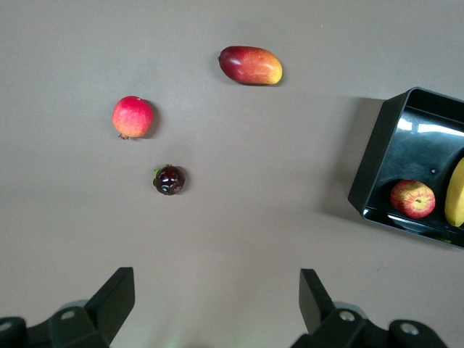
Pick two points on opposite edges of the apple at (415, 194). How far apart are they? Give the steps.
Actual size ≈ 6.8 cm
Edge pixels: (404, 213), (423, 182)
Apparent size = √((423 − 404)² + (213 − 182)²) = 36 px
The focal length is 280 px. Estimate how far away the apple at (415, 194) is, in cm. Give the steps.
Depth = focal length × actual size ÷ apparent size = 280 × 6.8 ÷ 36 = 52.9 cm
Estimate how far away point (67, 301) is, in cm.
67.0
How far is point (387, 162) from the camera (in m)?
0.583
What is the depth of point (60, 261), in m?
0.652
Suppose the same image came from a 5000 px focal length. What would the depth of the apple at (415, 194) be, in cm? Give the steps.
Depth = focal length × actual size ÷ apparent size = 5000 × 6.8 ÷ 36 = 944.4 cm
